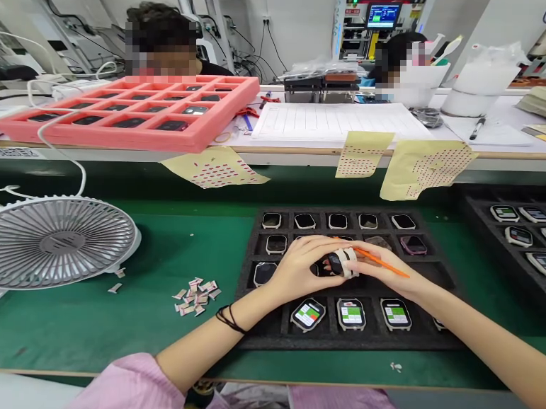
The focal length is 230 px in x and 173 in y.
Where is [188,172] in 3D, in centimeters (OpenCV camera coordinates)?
(-15.1, -8.0, 43.0)

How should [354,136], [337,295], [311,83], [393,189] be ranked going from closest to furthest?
1. [354,136]
2. [337,295]
3. [393,189]
4. [311,83]

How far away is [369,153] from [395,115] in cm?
16.6

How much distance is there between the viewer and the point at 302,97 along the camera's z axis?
21.55 inches

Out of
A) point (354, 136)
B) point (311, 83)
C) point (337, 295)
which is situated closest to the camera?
point (354, 136)

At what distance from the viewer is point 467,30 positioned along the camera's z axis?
1.769 m

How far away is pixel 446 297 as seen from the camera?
0.855 ft

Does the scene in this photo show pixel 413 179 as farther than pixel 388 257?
Yes

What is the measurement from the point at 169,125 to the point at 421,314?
532 mm

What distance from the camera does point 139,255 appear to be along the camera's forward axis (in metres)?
0.495

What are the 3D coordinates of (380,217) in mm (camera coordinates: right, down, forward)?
(238, 37, 476)

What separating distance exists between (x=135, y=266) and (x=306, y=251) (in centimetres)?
35.0

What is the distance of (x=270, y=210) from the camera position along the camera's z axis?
0.520 m

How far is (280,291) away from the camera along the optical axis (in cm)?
31.1

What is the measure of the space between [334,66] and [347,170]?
30.1cm

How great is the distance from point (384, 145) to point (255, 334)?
39.1 cm

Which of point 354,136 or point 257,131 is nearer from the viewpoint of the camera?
point 354,136

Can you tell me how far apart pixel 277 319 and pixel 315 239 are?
159 mm

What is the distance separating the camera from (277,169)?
0.719m

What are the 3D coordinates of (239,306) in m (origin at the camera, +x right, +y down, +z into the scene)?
(-0.042, 0.179, 0.322)

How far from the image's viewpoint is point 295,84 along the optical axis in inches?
18.00

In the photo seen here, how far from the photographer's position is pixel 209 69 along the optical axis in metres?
1.047
